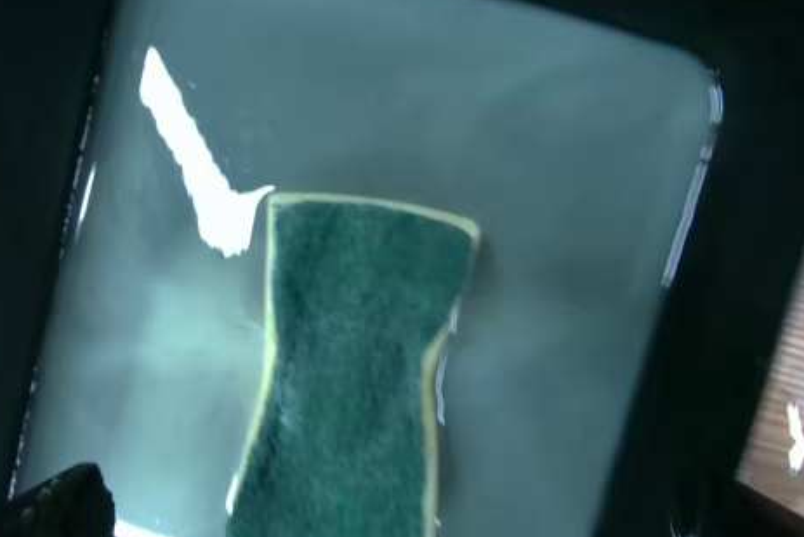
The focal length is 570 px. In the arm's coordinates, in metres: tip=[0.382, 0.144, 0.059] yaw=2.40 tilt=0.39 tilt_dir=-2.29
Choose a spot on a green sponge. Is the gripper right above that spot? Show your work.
Green sponge: at (370, 258)
Where the gripper would land: (391, 423)
Gap right in the picture ≈ -0.005 m
Gap up in the picture ≈ 0.040 m
Picture right, in the arm's axes = (cos(yaw), sin(yaw)) = (cos(2.40), sin(2.40)) = (-0.737, 0.675)
Picture up, in the arm's axes = (-sin(yaw), cos(yaw)) = (-0.675, -0.737)
Move = gap right * picture right + gap up * picture up = -0.005 * (-0.737, 0.675) + 0.040 * (-0.675, -0.737) = (-0.023, -0.033) m
Target = tip + move = (0.382, 0.144) + (-0.023, -0.033) = (0.359, 0.111) m
Length of the move = sqrt((-0.023)^2 + (-0.033)^2) = 0.040 m
Lined up (within 0.02 m)? 0.040 >= 0.02, so no
